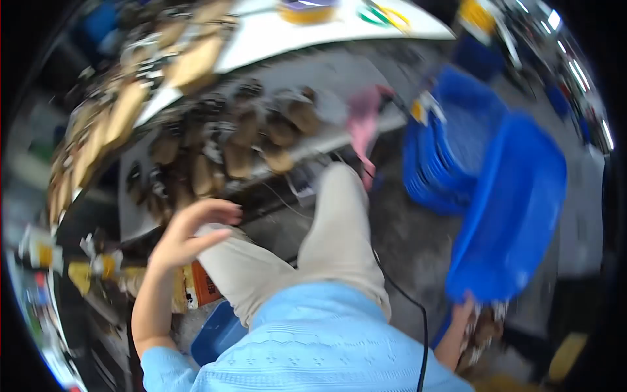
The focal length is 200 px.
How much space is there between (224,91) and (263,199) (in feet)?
1.808

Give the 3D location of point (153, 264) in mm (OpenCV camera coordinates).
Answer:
(-234, 93, 219)

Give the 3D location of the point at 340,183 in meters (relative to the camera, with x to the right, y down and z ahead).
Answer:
(0.090, -0.055, 0.617)

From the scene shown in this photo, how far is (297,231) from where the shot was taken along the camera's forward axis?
1.095m

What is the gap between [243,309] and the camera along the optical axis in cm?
47.7

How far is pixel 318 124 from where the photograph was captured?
604mm

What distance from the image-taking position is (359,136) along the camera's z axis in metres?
0.583

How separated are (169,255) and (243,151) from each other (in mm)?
409

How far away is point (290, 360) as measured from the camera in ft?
0.580

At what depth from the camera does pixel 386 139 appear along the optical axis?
0.985 meters

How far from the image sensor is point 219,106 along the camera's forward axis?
0.674 m

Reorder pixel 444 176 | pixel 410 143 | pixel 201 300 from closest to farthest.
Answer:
pixel 444 176 → pixel 201 300 → pixel 410 143

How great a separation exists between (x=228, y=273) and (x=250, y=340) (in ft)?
1.163

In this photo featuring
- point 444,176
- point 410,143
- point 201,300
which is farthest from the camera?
point 410,143

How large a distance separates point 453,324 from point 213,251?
0.740m

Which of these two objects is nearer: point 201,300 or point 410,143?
point 201,300

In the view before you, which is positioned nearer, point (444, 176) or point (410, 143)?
point (444, 176)

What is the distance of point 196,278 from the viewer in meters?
0.707

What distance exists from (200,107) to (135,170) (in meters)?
0.426

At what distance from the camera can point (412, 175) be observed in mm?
815

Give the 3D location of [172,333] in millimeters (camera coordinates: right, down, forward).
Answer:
(-906, 856, 862)

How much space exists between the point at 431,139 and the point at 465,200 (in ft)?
0.822
